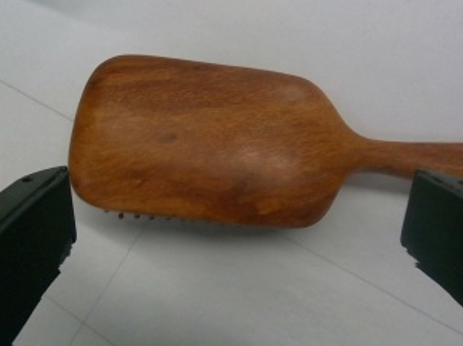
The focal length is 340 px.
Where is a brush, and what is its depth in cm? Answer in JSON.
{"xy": [211, 142], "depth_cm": 15.4}
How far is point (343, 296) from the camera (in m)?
0.171
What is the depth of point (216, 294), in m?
0.176
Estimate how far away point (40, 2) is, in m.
0.257
